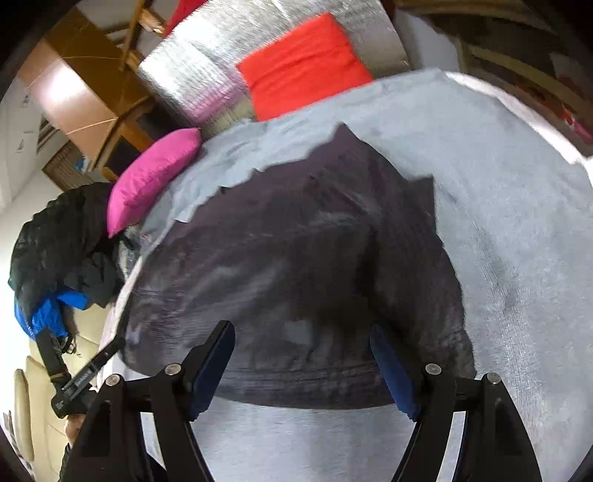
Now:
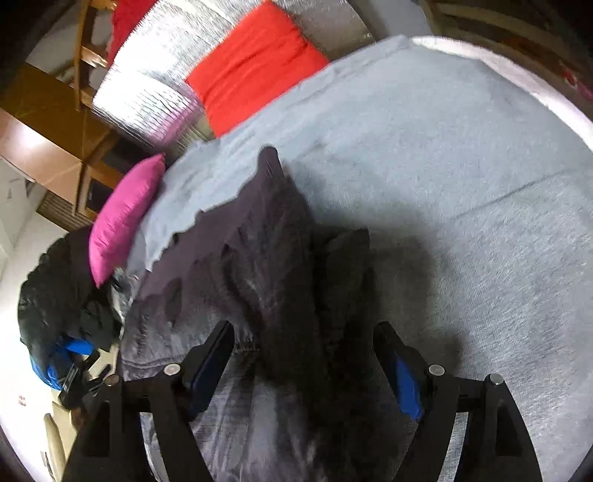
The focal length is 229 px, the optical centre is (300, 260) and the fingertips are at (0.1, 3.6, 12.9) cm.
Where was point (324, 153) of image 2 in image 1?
[381, 137]
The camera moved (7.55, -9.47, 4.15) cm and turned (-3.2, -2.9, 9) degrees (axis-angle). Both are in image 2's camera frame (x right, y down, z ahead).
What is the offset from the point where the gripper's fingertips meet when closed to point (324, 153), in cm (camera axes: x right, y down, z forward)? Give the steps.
Match in image 1: (381, 137)
Lens distortion: too large to triangulate
Depth ≈ 22.2 cm
Right of the camera ≈ 2.6 cm
Down from the camera ≈ -11.4 cm
From the fingertips = (right, down, depth) − fingertips = (2.6, -11.4, 22.2) − (0.1, 3.6, 12.9) = (2.5, -15.0, 9.3) cm
Would closing now pinch that exact spot? no
